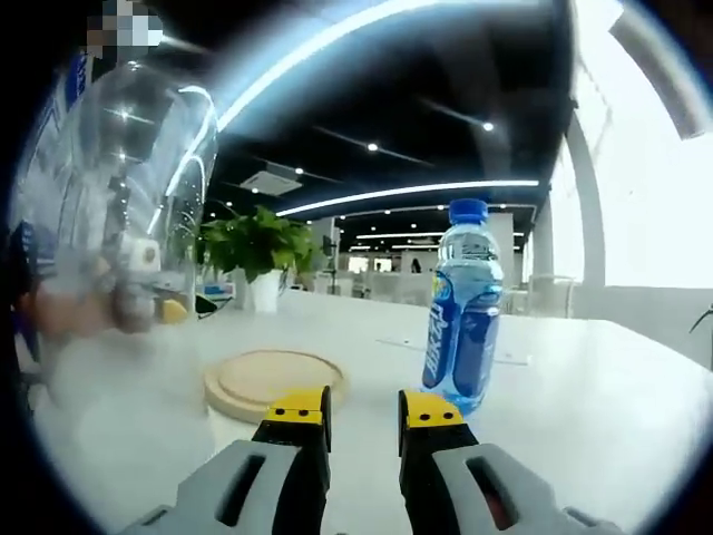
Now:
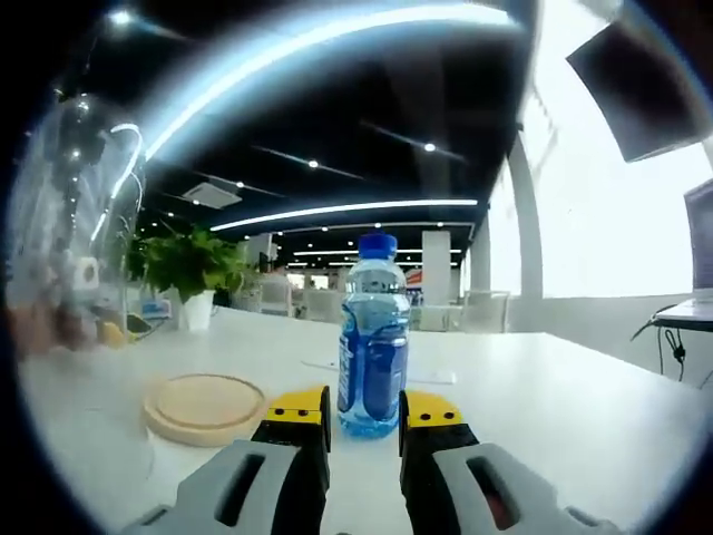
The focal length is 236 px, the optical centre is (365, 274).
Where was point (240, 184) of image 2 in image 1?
[299, 170]
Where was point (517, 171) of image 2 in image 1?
[576, 150]
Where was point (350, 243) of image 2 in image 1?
[413, 225]
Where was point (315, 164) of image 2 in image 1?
[375, 147]
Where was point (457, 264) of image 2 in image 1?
[520, 248]
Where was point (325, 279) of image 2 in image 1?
[389, 262]
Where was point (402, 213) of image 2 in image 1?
[464, 195]
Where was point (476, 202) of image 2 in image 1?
[537, 183]
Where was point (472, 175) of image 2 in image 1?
[532, 155]
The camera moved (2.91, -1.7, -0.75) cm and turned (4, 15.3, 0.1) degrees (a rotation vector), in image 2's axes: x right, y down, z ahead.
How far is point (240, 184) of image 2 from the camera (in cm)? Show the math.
Same point in image 1: (299, 170)
Lens distortion: too large to triangulate
Estimated depth ≈ 337.2 cm
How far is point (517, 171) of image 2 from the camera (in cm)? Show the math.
Same point in image 1: (576, 150)
Lens distortion: too large to triangulate
Estimated depth ≈ 221.0 cm
